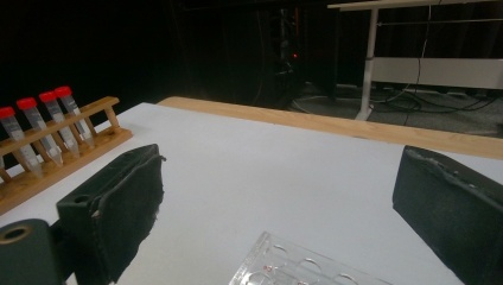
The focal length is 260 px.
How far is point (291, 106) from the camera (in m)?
2.011
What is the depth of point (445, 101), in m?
1.738
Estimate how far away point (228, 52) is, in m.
1.582
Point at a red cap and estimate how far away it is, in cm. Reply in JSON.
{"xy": [63, 92], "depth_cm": 41.0}
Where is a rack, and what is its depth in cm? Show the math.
Location: (23, 185)
Edge pixels: (44, 130), (69, 174)
Size in pixels = √((69 − 44)² + (174 − 130)²) = 51 px
Actual size ≈ 8.3 cm
Distance from the camera = focal length × actual size ÷ size in pixels = 260 × 8.3 ÷ 51 = 42.3 cm
